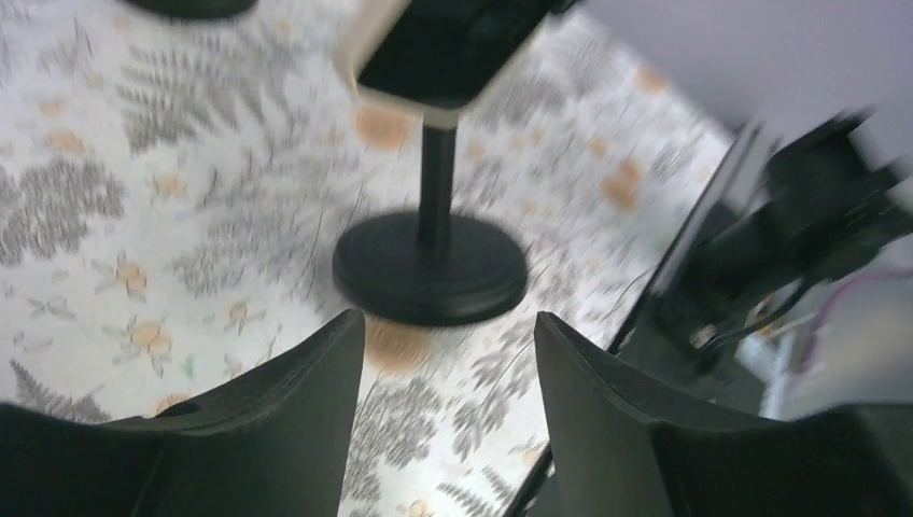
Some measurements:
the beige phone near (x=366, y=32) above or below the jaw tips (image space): Above.
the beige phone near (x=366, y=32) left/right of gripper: Left.
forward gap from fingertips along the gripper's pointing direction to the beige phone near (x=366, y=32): 5.4 cm.
